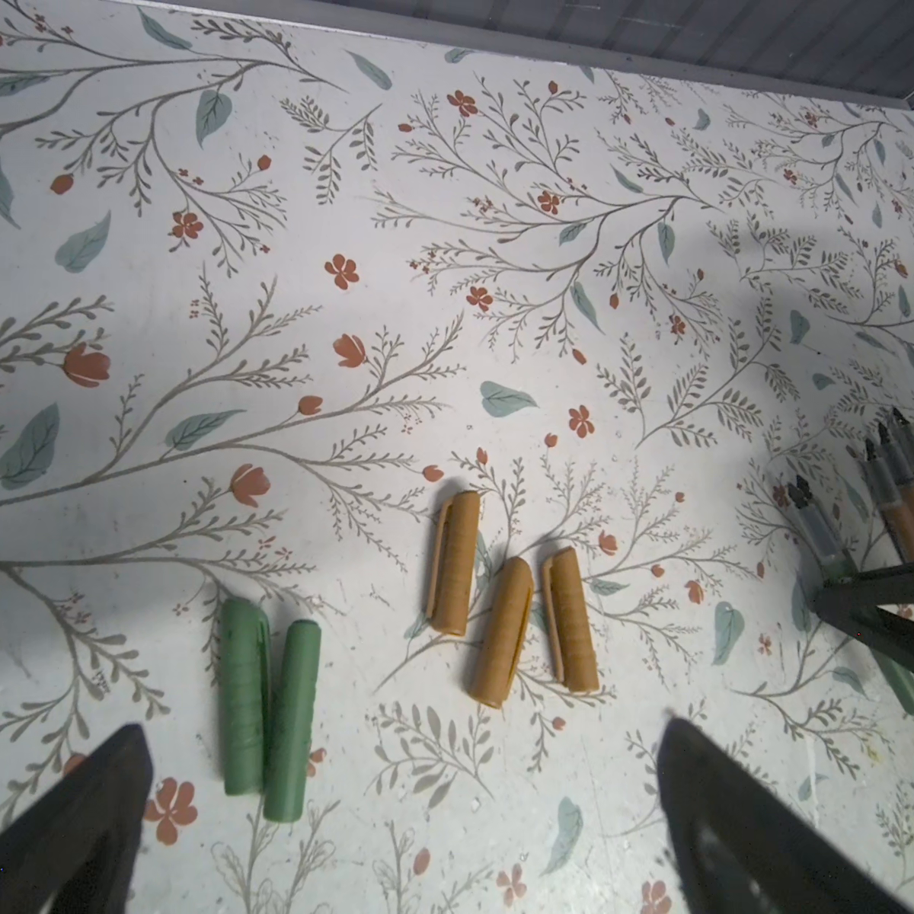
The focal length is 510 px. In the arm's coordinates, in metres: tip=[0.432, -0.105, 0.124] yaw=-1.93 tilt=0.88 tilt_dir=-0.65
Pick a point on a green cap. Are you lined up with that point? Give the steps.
Green cap: at (286, 778)
Where the gripper would land if lowered vertically: (313, 710)
Error right in the picture: about -0.008 m
Error up in the picture: about -0.019 m
Picture right, in the arm's axes = (cos(yaw), sin(yaw)) = (cos(-1.93), sin(-1.93)) = (-0.352, -0.936)
Picture up, in the arm's axes = (-sin(yaw), cos(yaw)) = (0.936, -0.352)
Move = error right * picture right + error up * picture up = -0.008 * (-0.352, -0.936) + (-0.019) * (0.936, -0.352) = (-0.015, 0.014) m
New position = tip + move = (0.432, -0.105) + (-0.015, 0.014) = (0.417, -0.091) m
Distance to move = sqrt((-0.015)^2 + 0.014^2) = 0.021 m
Lined up (within 0.02 m)? 0.021 >= 0.02, so no
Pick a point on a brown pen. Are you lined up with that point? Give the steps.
Brown pen: at (911, 442)
Where the gripper would land if lowered vertically: (313, 710)
Error right in the picture: about 0.404 m
Error up in the picture: about 0.145 m
Picture right, in the arm's axes = (cos(yaw), sin(yaw)) = (cos(-1.93), sin(-1.93)) = (-0.352, -0.936)
Picture up, in the arm's axes = (-sin(yaw), cos(yaw)) = (0.936, -0.352)
Move = error right * picture right + error up * picture up = 0.404 * (-0.352, -0.936) + 0.145 * (0.936, -0.352) = (-0.006, -0.429) m
New position = tip + move = (0.432, -0.105) + (-0.006, -0.429) = (0.426, -0.534) m
Distance to move = sqrt((-0.006)^2 + (-0.429)^2) = 0.429 m
Lined up (within 0.02 m)? 0.429 >= 0.02, so no
